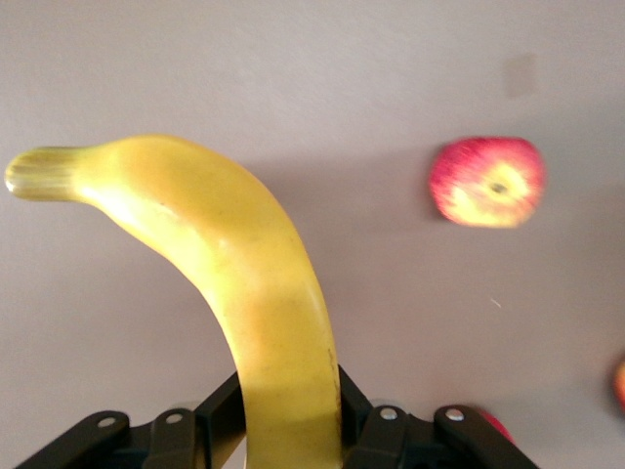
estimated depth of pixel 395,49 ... 27.8 cm.
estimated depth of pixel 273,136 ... 29.1 cm.
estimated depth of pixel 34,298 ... 32.2 cm.
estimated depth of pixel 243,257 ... 10.9 cm.
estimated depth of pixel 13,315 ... 32.5 cm.
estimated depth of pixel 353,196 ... 30.8 cm.
